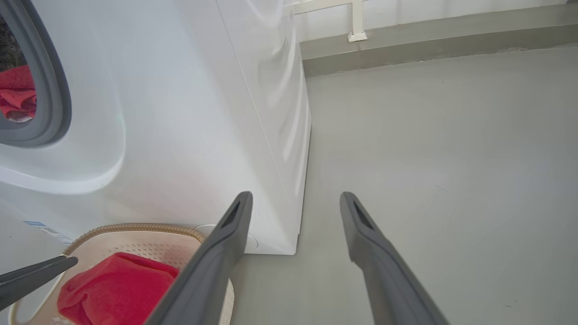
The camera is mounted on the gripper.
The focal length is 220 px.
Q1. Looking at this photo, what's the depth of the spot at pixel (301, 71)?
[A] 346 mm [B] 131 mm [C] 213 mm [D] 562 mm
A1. [D] 562 mm

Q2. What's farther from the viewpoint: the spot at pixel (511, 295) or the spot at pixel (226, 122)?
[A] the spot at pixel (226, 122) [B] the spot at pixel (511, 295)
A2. [B] the spot at pixel (511, 295)

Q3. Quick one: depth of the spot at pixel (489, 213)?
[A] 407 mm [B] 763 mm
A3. [A] 407 mm

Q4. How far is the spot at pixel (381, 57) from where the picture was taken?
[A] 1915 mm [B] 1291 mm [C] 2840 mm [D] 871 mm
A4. [D] 871 mm

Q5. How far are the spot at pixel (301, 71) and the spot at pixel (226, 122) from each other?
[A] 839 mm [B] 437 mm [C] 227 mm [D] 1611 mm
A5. [B] 437 mm

